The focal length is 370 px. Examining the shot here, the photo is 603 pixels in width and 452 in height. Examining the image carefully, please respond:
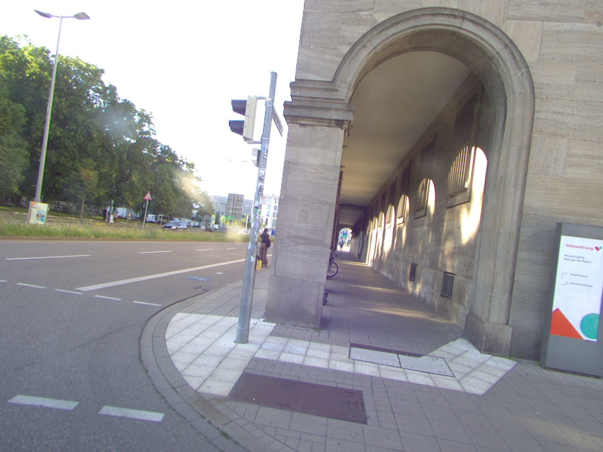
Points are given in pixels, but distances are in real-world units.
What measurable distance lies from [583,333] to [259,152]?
16.2ft

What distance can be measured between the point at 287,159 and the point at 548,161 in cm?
385

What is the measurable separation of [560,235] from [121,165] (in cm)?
5829

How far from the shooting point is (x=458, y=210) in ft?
26.7

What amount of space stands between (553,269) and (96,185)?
1717 inches

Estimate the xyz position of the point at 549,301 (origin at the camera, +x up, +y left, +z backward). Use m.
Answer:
(-1.06, -3.57, -5.57)

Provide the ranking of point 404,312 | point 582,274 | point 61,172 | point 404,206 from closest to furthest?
point 582,274, point 404,312, point 404,206, point 61,172

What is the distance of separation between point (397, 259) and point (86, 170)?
38.0 m

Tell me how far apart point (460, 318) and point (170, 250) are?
14.4m

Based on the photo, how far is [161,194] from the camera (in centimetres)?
6976

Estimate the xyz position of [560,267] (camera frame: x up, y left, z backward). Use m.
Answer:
(-0.54, -3.49, -5.24)

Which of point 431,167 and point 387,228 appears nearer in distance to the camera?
point 431,167

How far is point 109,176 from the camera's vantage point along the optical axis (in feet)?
150

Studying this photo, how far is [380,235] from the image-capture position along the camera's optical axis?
22.4 meters

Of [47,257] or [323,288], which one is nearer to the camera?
[323,288]

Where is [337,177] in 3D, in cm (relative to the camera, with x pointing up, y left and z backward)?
(74, -55, -594)

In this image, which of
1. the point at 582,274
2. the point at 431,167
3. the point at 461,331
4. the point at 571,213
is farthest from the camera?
the point at 431,167

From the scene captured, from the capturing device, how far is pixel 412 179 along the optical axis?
14.0 metres

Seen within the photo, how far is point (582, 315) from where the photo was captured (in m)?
5.21

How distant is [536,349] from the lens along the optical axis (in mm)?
5534

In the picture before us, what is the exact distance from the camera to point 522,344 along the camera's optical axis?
5540 millimetres

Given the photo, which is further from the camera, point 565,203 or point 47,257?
point 47,257

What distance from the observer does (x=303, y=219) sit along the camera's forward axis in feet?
19.6
